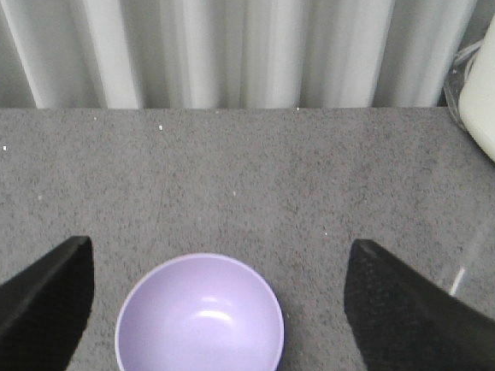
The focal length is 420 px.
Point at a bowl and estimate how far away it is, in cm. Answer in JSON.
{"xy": [200, 319], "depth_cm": 39.3}
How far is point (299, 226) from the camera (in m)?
0.50
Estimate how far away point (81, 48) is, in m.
0.69
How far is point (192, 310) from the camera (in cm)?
39.6
